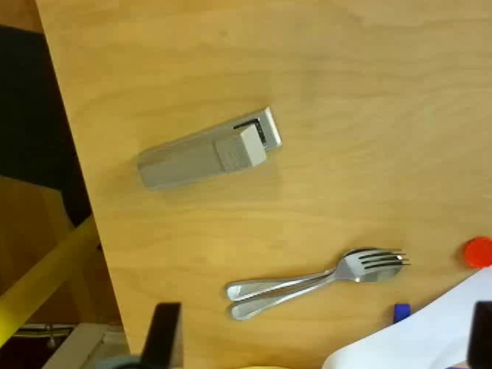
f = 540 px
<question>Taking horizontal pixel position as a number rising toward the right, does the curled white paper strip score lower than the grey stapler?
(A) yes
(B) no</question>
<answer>(B)</answer>
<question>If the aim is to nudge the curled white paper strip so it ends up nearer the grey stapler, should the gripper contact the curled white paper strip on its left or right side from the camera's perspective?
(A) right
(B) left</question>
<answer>(A)</answer>
